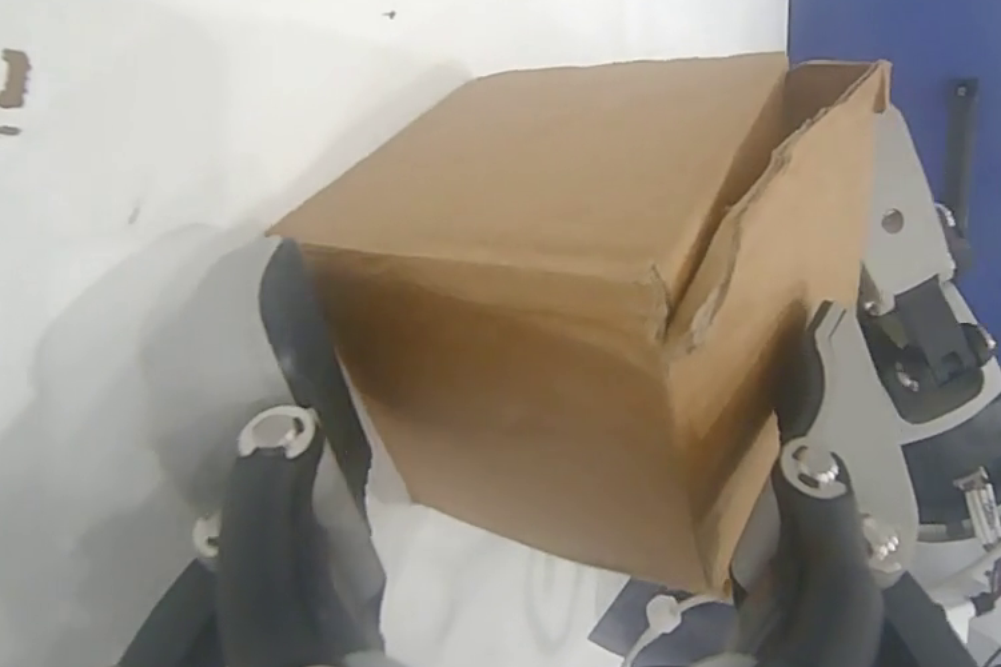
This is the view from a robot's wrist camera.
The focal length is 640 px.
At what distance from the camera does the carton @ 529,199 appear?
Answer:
The depth is 105 millimeters.
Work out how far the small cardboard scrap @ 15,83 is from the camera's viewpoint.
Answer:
Maybe 85 millimeters.
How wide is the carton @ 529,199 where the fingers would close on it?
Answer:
It's about 86 millimeters across.
